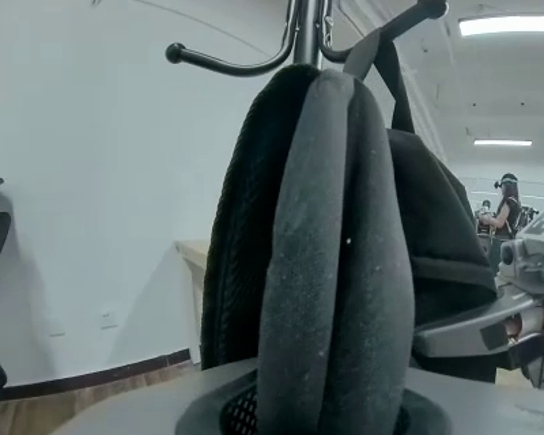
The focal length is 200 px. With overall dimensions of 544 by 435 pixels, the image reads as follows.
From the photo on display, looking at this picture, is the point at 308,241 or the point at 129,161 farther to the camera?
the point at 129,161

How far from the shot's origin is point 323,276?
0.060m

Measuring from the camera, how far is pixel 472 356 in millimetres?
74

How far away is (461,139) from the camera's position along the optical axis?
3.428m

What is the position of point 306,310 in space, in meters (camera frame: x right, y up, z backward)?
(0.010, -0.028, -0.057)

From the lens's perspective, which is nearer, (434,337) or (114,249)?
(434,337)

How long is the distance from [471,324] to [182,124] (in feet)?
4.274

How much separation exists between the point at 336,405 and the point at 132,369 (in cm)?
136.8

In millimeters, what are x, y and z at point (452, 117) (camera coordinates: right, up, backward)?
(3566, 2275, -3194)

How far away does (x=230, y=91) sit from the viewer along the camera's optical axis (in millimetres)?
1239

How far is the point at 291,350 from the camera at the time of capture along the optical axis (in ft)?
0.179

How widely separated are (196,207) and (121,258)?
0.464 metres

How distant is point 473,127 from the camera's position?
3.098 m

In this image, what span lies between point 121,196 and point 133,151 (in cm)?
22.1

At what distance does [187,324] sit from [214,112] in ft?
4.073

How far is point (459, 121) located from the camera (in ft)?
10.436

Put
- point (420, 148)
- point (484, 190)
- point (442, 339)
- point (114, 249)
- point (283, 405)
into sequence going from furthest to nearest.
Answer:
point (484, 190) → point (114, 249) → point (420, 148) → point (442, 339) → point (283, 405)

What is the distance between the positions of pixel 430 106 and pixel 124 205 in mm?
4605

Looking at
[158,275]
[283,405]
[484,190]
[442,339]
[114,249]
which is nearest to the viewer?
[283,405]

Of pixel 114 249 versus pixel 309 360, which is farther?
pixel 114 249

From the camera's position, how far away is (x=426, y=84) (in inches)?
108.23

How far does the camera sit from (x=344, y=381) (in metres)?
0.050

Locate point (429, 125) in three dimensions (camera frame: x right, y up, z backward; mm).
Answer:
(2547, 1678, -2814)
